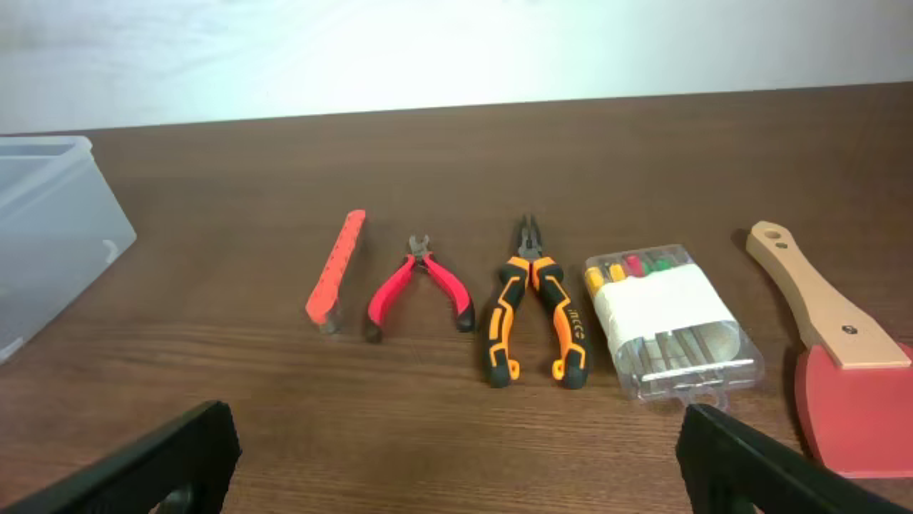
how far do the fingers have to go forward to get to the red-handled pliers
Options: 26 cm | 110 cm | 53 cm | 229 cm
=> 26 cm
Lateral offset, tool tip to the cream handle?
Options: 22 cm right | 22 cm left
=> 22 cm right
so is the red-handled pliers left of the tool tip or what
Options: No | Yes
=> Yes
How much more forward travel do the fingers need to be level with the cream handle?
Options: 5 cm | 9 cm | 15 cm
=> 15 cm
